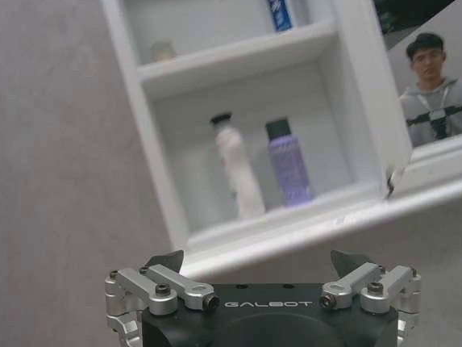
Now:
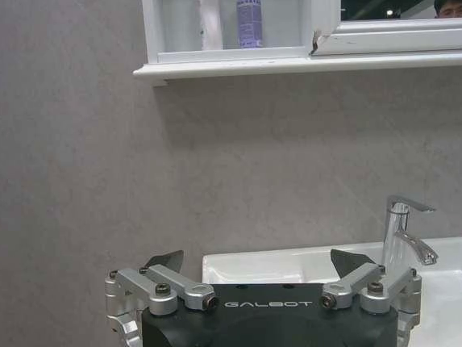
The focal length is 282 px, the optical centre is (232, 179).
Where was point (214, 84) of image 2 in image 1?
hidden
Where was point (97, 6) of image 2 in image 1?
[85, 182]
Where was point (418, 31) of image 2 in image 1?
out of view
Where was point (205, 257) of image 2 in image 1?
out of view
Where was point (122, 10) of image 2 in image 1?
[119, 179]
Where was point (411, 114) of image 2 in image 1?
out of view
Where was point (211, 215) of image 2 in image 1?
out of view
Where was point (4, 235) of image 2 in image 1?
out of view
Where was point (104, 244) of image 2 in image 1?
out of view
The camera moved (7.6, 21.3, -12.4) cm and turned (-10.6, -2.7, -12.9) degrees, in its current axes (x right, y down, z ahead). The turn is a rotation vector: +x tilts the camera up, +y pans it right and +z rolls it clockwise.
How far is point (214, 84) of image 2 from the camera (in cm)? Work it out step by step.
Same point in image 1: hidden, so can't triangulate
Depth by eye: about 55.9 cm
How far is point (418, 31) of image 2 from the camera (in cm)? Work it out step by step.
Same point in image 1: out of view, so can't triangulate
Depth by eye: about 46.2 cm
